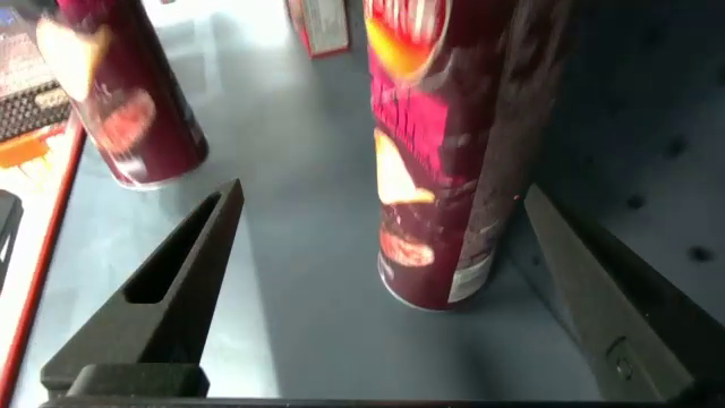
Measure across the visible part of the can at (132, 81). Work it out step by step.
Actual span ≈ 5.7 cm
Edges: (76, 108), (169, 64)
Span in pixels = √((169 - 76)² + (108 - 64)²) = 103 px
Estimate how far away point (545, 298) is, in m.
0.23
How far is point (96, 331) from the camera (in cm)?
6.9
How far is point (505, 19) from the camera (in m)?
0.09
